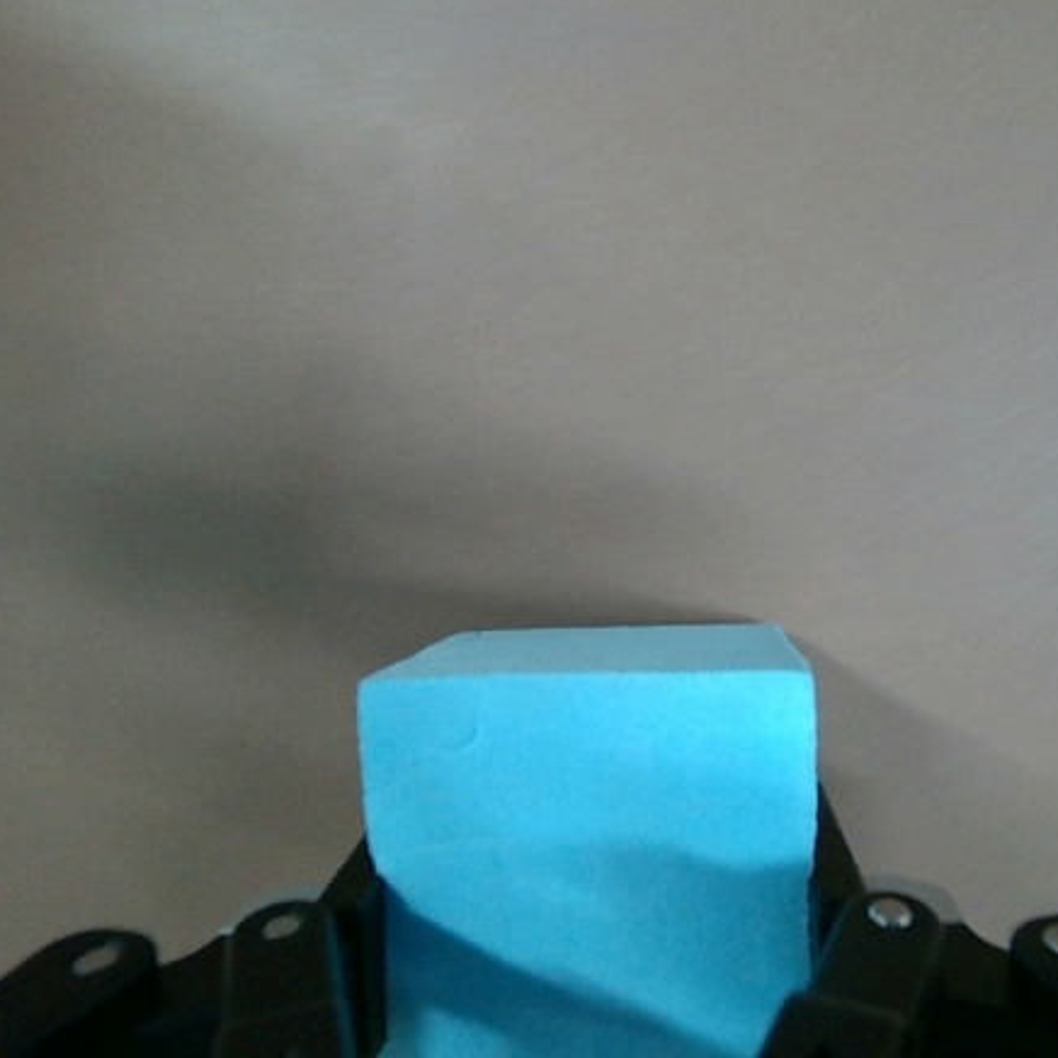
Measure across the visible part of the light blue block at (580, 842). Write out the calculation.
True size ≈ 5.7 cm
Edge pixels: (370, 842), (814, 842)
Size in the image = 814 − 370 = 444 px
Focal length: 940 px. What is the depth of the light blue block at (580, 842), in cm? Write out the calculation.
Distance from the camera = focal length × true size / size in the image = 940 × 5.7 / 444 = 12.1 cm
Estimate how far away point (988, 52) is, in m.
0.19
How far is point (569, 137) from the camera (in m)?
0.19
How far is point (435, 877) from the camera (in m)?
0.12
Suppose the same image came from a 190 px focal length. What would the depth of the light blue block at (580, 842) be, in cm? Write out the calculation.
Distance from the camera = focal length × true size / size in the image = 190 × 5.7 / 444 = 2.4 cm
